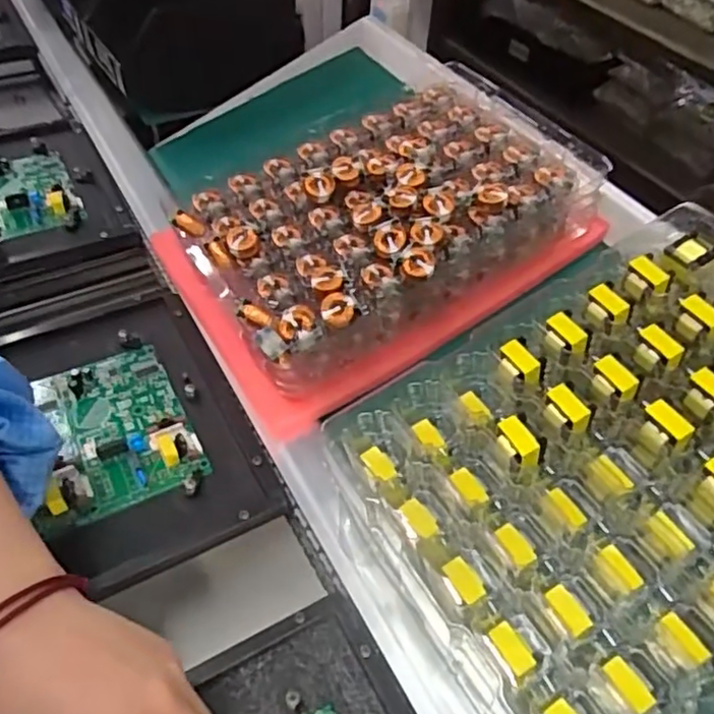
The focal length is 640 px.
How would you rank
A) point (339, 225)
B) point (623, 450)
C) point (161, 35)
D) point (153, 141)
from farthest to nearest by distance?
point (161, 35) > point (153, 141) > point (339, 225) > point (623, 450)

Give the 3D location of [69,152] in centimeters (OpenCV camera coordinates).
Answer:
(-27.4, -19.5, 60.6)

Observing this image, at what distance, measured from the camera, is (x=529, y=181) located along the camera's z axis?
0.470m

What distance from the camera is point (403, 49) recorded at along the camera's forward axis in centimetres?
61.8

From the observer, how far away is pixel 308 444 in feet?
1.509

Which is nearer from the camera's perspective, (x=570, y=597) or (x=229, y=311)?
(x=570, y=597)

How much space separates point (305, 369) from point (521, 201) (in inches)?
7.74

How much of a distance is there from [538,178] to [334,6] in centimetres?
48.0

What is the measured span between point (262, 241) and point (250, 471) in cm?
16.0

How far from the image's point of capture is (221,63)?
31.54 inches

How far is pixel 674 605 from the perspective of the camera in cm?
31.9

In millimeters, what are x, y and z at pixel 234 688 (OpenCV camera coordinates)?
(-68, 184, 353)

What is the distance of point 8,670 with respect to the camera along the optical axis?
0.249 metres

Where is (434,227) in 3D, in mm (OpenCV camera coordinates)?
(53, -89, 435)

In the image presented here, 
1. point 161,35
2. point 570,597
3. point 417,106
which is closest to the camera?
point 570,597

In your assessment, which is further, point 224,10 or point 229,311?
point 224,10

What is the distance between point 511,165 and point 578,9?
1.197 meters

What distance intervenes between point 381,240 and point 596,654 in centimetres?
27.7

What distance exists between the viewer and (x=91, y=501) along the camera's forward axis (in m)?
0.415

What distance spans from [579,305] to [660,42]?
1.242 m

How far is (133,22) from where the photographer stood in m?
0.778

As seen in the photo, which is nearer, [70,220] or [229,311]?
[229,311]

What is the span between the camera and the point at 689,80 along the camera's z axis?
1.374 meters
